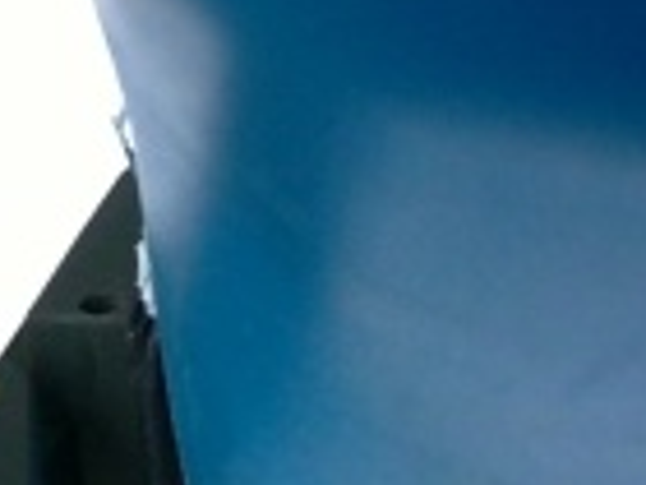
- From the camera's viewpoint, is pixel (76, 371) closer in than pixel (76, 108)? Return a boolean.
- True
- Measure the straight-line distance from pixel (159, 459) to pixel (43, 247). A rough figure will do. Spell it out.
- Eleven inches.
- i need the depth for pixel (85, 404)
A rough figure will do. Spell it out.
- Three inches.
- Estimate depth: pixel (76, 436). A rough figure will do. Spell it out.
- Three inches.
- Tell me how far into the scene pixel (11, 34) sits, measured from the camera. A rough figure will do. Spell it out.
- Seventeen inches.
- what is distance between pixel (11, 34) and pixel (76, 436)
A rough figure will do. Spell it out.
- Fifteen inches.
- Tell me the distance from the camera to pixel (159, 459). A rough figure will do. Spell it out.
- Three inches.
